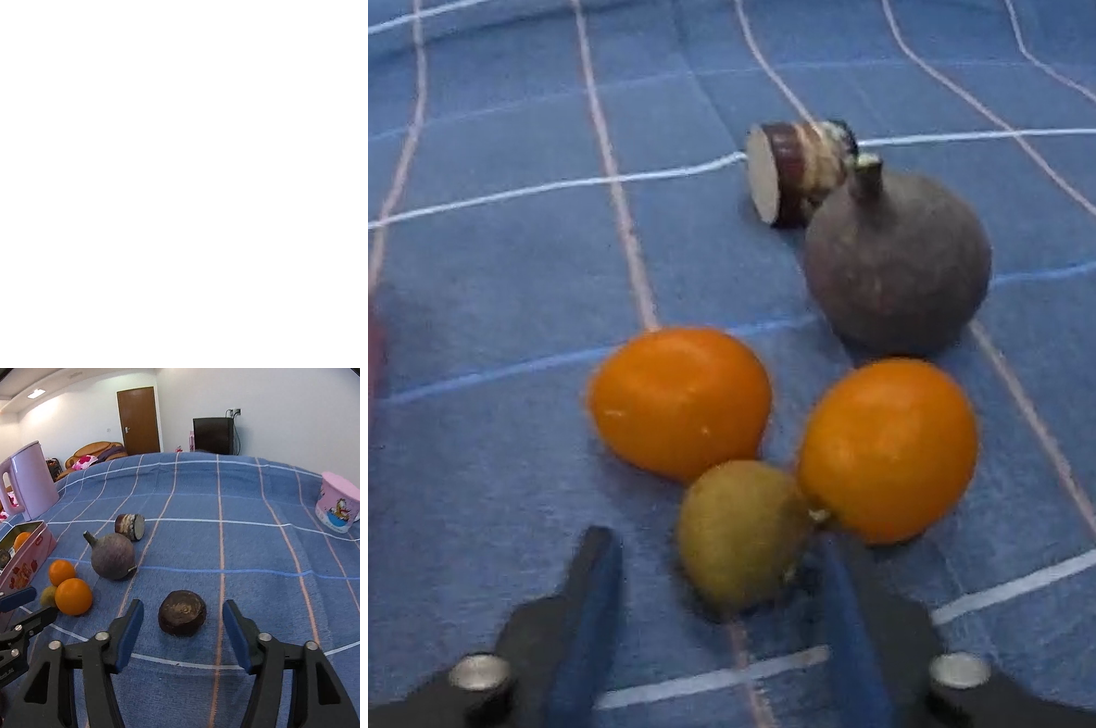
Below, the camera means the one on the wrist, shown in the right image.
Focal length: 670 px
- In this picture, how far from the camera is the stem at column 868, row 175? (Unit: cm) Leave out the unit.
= 14.0
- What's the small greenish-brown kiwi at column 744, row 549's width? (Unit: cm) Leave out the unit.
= 2.8
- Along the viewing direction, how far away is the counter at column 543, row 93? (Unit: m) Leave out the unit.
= 0.295
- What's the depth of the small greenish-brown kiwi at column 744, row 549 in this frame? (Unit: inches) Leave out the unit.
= 4.6
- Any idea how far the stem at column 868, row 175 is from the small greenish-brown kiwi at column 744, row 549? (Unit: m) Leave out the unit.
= 0.084
